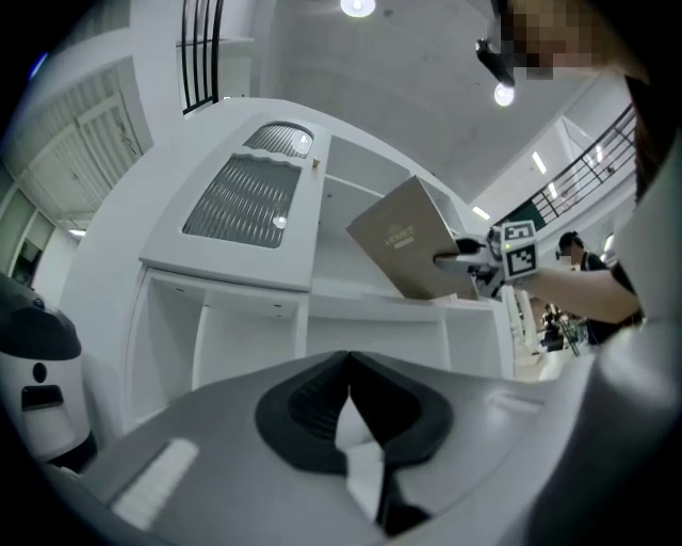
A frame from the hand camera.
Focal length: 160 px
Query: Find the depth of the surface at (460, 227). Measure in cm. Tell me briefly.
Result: 72.0 cm or so.
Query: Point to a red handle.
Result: I can't answer that: there isn't a red handle in the photo.
